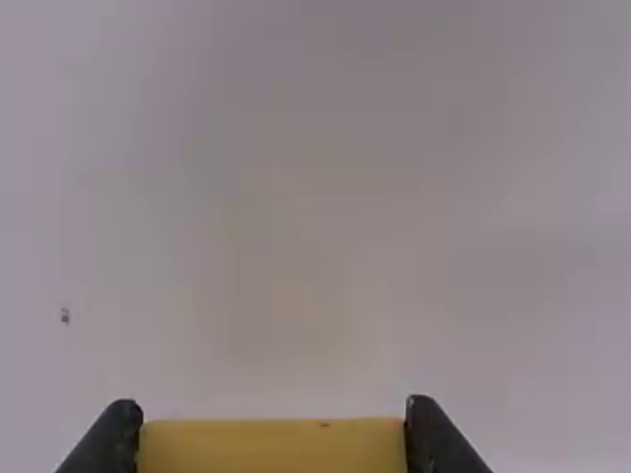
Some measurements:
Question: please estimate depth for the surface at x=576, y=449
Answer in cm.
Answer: 16cm

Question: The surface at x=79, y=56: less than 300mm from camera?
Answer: Yes

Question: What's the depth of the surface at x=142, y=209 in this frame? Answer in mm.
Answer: 131mm

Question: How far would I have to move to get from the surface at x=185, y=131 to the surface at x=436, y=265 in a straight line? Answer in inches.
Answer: 2in

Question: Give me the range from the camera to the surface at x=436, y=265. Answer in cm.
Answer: 14cm

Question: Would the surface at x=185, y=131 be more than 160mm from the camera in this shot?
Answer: No

